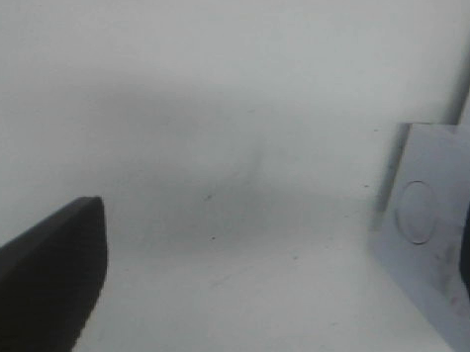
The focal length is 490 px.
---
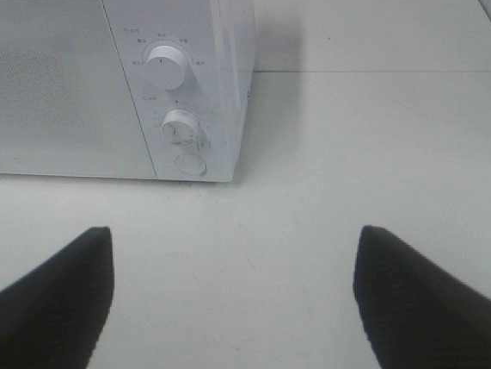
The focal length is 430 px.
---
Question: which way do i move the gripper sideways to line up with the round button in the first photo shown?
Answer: right

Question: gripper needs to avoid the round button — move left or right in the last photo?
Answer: right

